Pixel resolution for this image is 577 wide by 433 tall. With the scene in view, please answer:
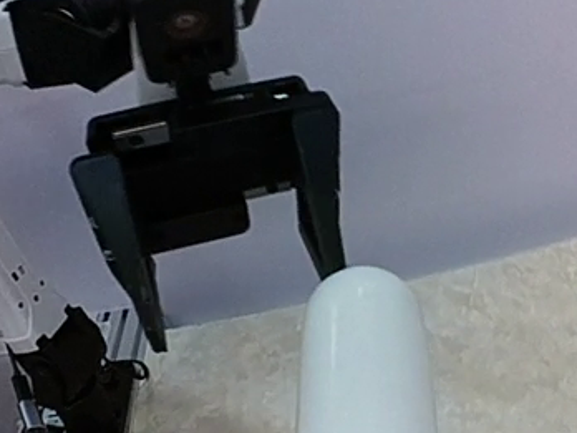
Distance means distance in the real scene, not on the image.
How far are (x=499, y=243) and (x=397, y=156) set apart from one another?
213 mm

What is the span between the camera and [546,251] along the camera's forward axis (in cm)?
70.4

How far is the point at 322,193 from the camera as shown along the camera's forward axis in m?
0.22

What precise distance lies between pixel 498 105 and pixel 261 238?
0.35 meters

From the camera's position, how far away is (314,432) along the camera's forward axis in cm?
8.3

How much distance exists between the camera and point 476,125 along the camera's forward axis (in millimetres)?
683

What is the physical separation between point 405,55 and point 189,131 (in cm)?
46.8

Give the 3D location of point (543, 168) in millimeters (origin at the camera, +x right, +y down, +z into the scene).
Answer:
(348, -64, 719)

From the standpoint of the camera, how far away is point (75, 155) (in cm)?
68.1

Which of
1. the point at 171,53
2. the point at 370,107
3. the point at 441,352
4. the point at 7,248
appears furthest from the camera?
the point at 370,107

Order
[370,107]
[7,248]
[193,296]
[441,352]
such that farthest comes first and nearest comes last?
[193,296] → [370,107] → [441,352] → [7,248]

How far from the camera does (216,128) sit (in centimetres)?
23.3

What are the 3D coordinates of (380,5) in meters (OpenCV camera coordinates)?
(0.102, -0.239, 0.607)

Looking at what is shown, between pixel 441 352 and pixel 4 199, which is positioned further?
pixel 4 199

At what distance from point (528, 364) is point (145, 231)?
0.46 metres

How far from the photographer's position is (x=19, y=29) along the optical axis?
0.31m

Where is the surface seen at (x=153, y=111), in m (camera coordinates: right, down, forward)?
(-0.060, -0.045, 0.241)

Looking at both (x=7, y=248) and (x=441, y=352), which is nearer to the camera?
(x=7, y=248)

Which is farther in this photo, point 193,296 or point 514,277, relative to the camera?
point 193,296

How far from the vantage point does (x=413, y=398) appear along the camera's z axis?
86 millimetres

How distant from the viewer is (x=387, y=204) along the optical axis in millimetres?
727

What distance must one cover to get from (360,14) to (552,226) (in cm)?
42.3

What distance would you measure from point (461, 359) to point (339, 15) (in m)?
0.41
